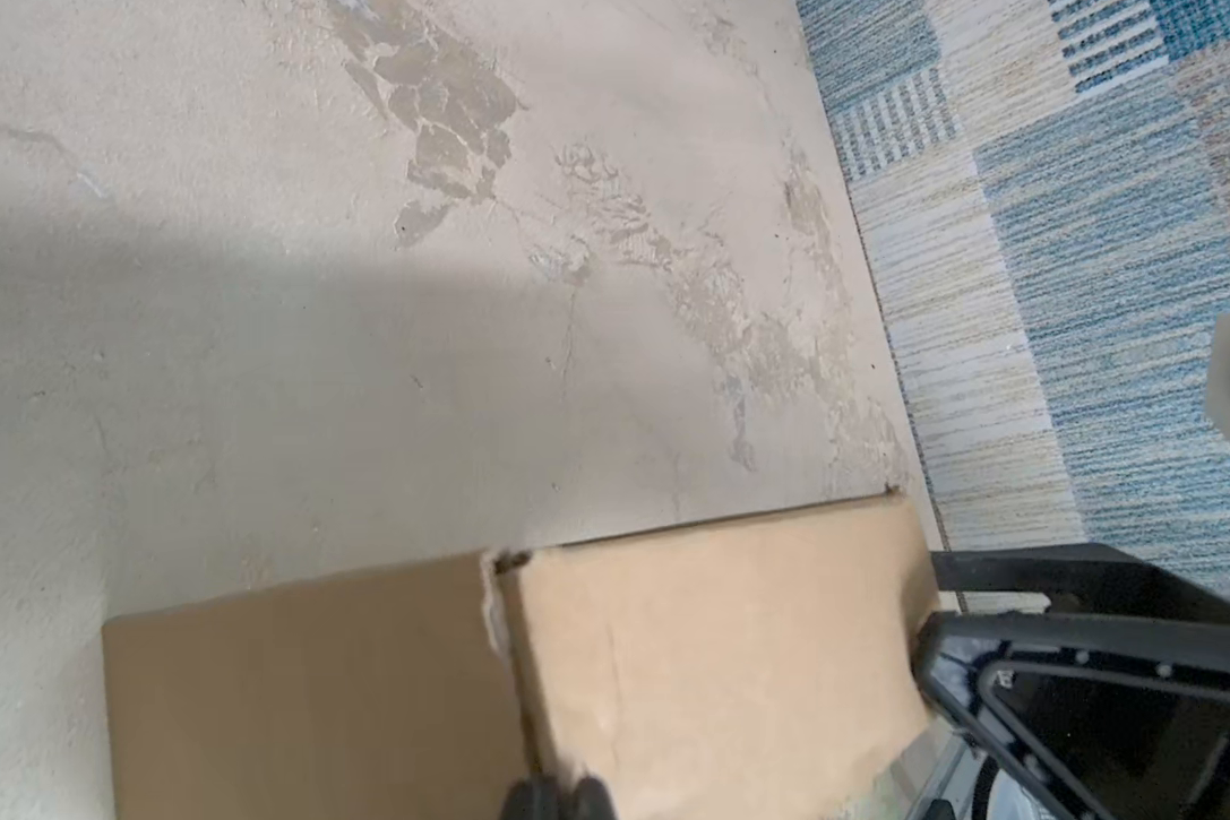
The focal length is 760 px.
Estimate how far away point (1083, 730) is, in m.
0.191
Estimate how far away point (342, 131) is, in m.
0.290
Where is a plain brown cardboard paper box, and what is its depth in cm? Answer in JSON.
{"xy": [330, 721], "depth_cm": 12.5}
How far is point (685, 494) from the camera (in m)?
0.401
